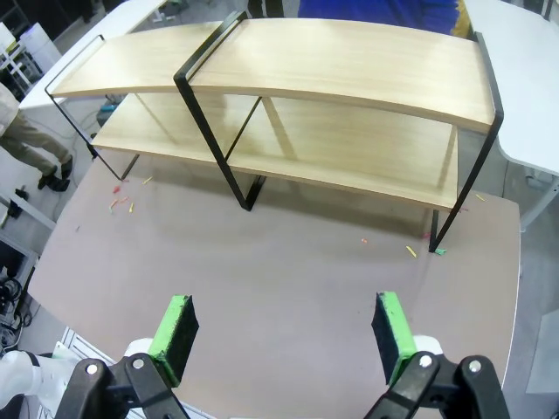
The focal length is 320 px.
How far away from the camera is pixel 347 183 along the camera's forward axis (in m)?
0.494

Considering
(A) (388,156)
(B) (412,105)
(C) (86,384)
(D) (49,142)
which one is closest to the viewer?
(C) (86,384)

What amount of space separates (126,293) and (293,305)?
1.263ft

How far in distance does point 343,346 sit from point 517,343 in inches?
42.96

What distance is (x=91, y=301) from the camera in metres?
0.654

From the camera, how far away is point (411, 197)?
1.511 ft

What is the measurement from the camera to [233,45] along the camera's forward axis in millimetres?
436

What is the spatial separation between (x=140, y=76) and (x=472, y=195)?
0.701 m

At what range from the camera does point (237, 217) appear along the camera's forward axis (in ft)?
2.275

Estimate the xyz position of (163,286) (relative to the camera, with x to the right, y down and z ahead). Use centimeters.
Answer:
(-25.2, 15.4, 64.3)

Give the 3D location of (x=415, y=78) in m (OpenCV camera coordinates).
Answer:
(0.166, -0.169, 0.338)

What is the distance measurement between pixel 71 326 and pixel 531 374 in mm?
1679

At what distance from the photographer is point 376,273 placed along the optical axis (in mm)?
576

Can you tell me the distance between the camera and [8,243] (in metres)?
1.494

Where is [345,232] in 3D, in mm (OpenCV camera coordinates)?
(132, 34, 630)

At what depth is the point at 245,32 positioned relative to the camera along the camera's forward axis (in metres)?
0.451

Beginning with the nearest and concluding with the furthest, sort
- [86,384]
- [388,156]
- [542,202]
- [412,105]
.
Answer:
[86,384] < [412,105] < [388,156] < [542,202]

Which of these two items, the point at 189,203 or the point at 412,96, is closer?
the point at 412,96

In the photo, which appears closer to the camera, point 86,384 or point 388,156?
point 86,384

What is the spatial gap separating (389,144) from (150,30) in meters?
0.537

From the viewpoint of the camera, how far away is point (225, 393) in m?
0.515

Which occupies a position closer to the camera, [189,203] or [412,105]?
[412,105]

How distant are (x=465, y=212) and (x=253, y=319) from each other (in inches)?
19.30
